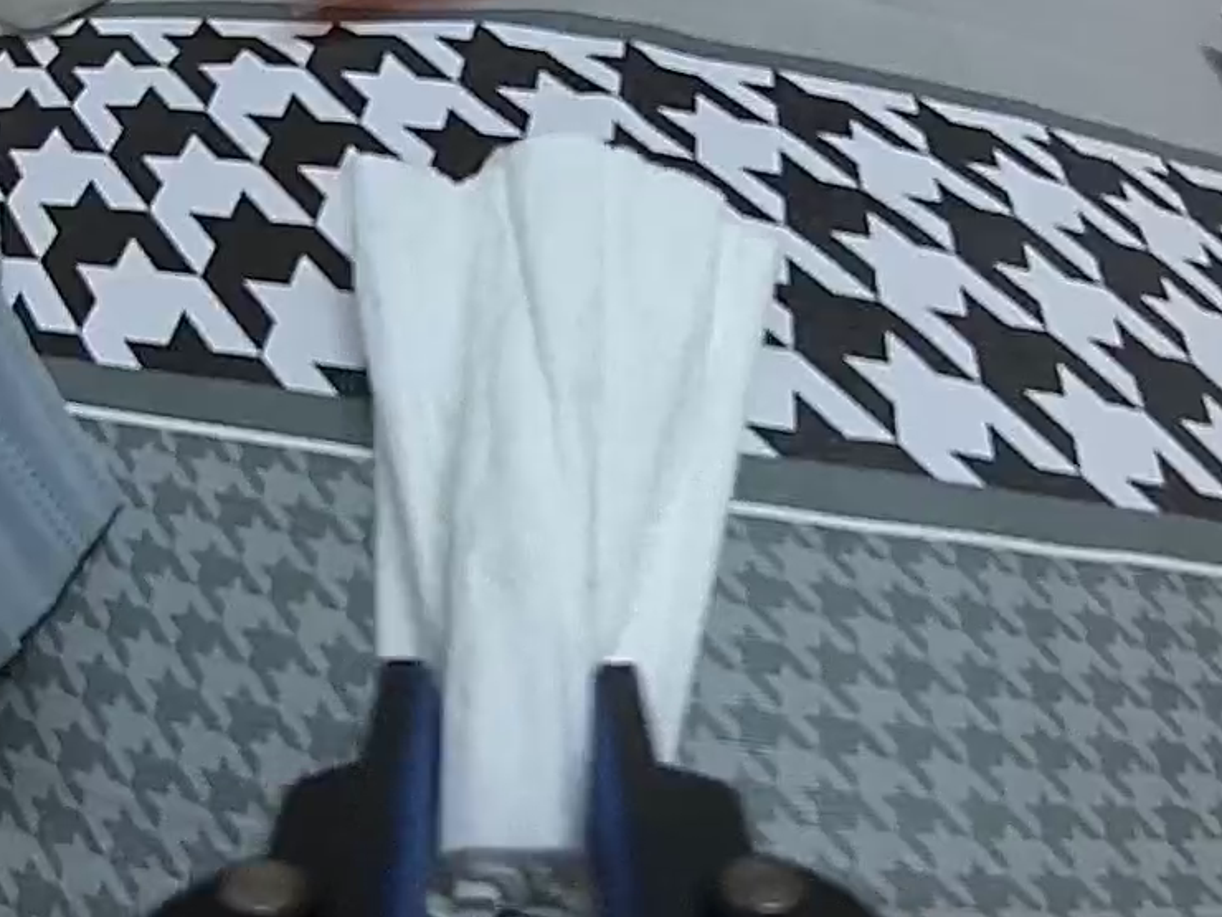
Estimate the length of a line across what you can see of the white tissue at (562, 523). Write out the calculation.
Real span ~ 5.0 cm
Endpoints: (377, 539), (728, 510)
Apparent span = sqrt((728 - 377)**2 + (539 - 510)**2) = 352 px
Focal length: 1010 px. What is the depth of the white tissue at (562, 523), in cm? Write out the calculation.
Depth = focal length * real span / apparent span = 1010 * 5.0 / 352 = 14.3 cm
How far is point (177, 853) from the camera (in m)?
0.12
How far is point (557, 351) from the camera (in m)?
0.14
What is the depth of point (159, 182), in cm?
19.8
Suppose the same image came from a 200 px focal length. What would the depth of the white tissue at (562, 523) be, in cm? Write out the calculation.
Depth = focal length * real span / apparent span = 200 * 5.0 / 352 = 2.8 cm
